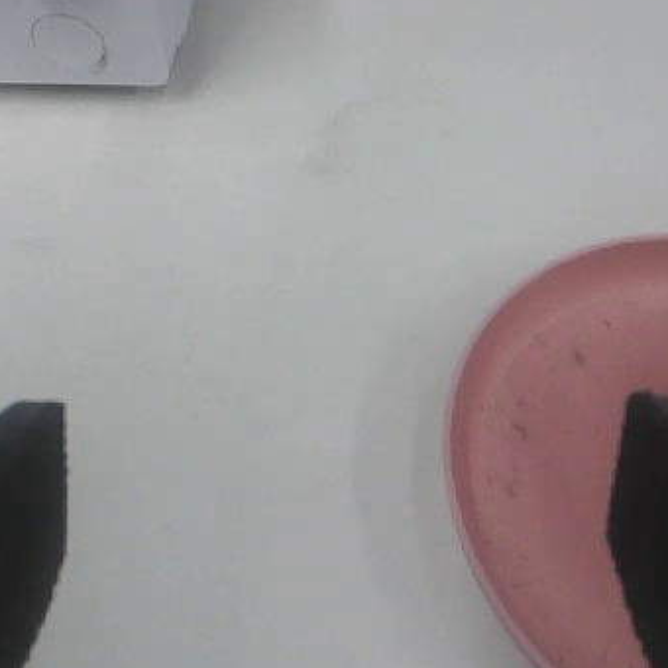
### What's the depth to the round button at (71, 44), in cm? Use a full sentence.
Looking through the camera, the round button at (71, 44) is about 48.9 cm away.

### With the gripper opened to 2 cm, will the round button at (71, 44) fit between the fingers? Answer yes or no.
No

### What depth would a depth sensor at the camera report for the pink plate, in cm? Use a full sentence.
Looking through the camera, the pink plate is about 42.8 cm away.

